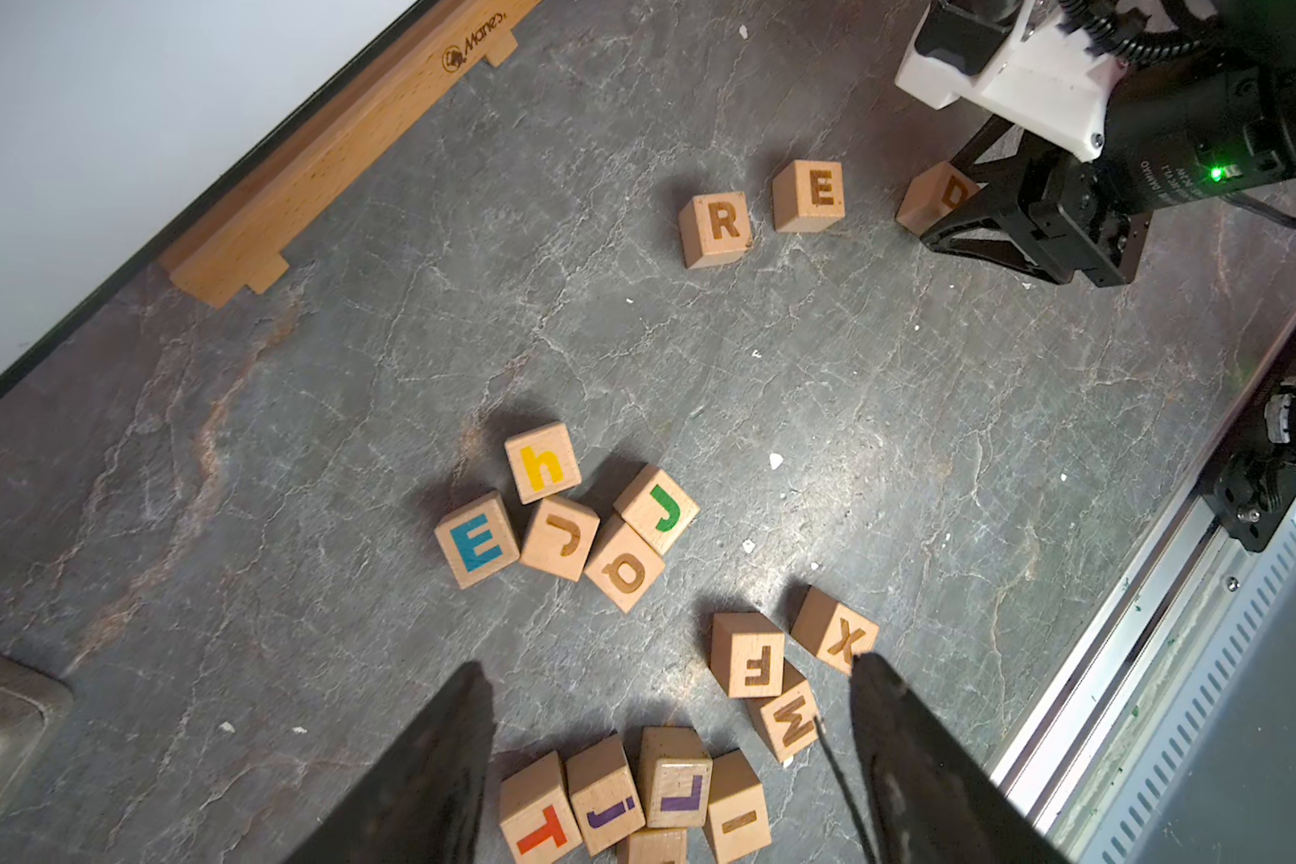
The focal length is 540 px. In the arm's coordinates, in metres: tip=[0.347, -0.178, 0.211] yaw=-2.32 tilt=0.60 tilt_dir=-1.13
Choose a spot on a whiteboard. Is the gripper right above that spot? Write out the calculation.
Whiteboard: pixel (122, 34)
Where the gripper would land: (585, 520)
Gap right in the picture ≈ -0.147 m
Gap up in the picture ≈ 0.154 m
Picture right, in the arm's axes = (cos(yaw), sin(yaw)) = (cos(-2.32), sin(-2.32)) = (-0.681, -0.732)
Picture up, in the arm's axes = (-sin(yaw), cos(yaw)) = (0.732, -0.681)
Move = gap right × picture right + gap up × picture up = -0.147 × (-0.681, -0.732) + 0.154 × (0.732, -0.681) = (0.213, 0.003) m
Target = tip + move = (0.347, -0.178) + (0.213, 0.003) = (0.560, -0.175) m
Distance to move = √(0.213² + 0.003²) = 0.213 m
Lined up (within 0.02 m)? 0.213 ≥ 0.02, so no
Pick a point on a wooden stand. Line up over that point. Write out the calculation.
Wooden stand: pixel (224, 255)
Where the gripper would land: (585, 520)
Gap right in the picture ≈ -0.138 m
Gap up in the picture ≈ 0.103 m
Picture right, in the arm's axes = (cos(yaw), sin(yaw)) = (cos(-2.32), sin(-2.32)) = (-0.681, -0.732)
Picture up, in the arm's axes = (-sin(yaw), cos(yaw)) = (0.732, -0.681)
Move = gap right × picture right + gap up × picture up = -0.138 × (-0.681, -0.732) + 0.103 × (0.732, -0.681) = (0.169, 0.031) m
Target = tip + move = (0.347, -0.178) + (0.169, 0.031) = (0.516, -0.147) m
Distance to move = √(0.169² + 0.031²) = 0.172 m
Lined up before moving (within 0.02 m)? 0.172 ≥ 0.02, so no
